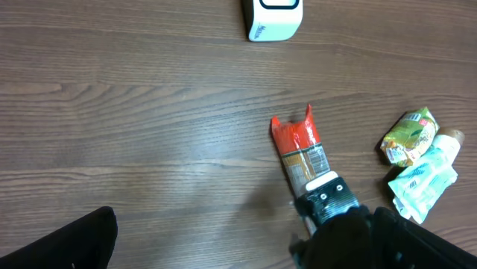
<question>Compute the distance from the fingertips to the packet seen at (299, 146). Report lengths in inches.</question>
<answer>11.8 inches</answer>
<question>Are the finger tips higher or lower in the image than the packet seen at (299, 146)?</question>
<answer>lower</answer>
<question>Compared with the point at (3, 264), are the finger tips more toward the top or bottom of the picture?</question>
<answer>top</answer>
